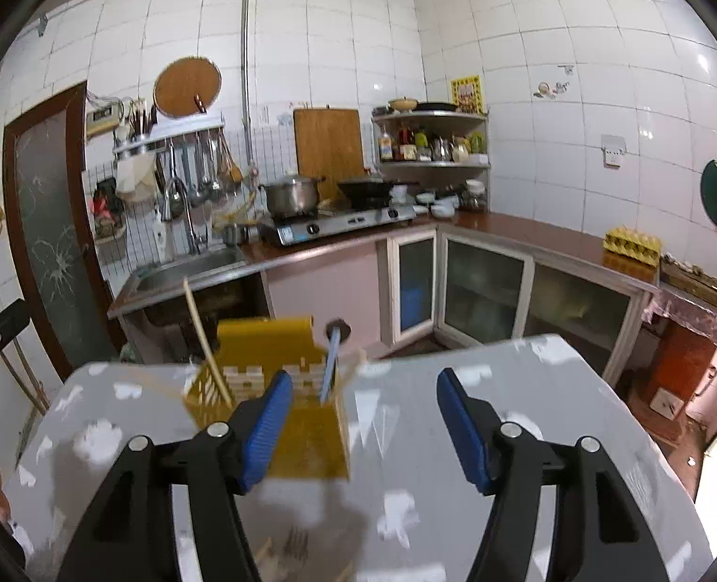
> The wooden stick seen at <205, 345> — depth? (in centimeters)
About 28.4 cm from the camera.
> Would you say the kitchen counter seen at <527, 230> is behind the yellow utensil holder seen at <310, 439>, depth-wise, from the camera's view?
Yes.
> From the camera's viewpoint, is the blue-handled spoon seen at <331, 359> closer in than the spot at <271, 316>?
Yes.
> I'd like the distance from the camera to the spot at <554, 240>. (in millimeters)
Approximately 1080 mm.
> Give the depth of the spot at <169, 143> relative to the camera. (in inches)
About 41.5 in from the camera.
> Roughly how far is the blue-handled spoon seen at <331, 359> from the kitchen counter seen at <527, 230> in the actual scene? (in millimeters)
Around 1372 mm.
